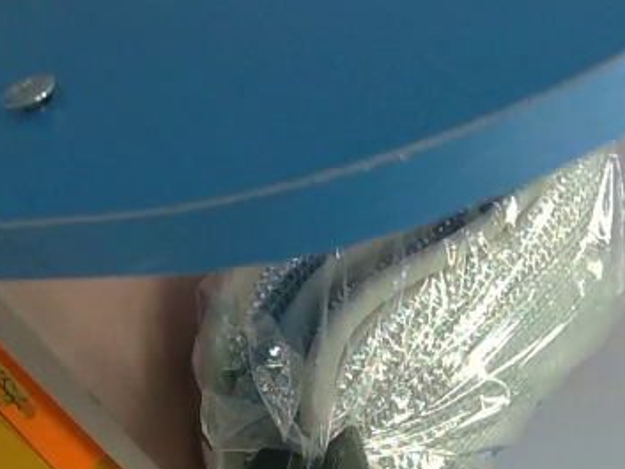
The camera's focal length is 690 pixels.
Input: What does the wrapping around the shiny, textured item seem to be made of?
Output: It seems to be made of clear, thin plastic.
Input: As seen in the photo, which lies farther from the camera: pixel (381, 333) or pixel (363, 57)? Reply in plain English.
Output: The farther one is pixel (381, 333).
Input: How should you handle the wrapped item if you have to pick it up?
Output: Gently, without tearing the wrapping.
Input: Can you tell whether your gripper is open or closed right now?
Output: No, not enough of my gripper is clearly visible to tell whether it's open or closed.
Input: Range to pixel (392, 140)? Reply in plain English.
Output: Roughly 8.9 cm from the viewpoint.
Input: Which object, pixel (416, 204) or the rounded blue side panel @ (308, 62), has more distance to the camera? Reply in plain English.
Output: It's the rounded blue side panel @ (308, 62).
Input: So how far is the rounded blue side panel @ (308, 62) from pixel (392, 140)? Reply in plain English.
Output: Around 2.8 cm, point to point.
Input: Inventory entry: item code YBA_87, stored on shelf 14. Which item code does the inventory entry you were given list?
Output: YBA_87
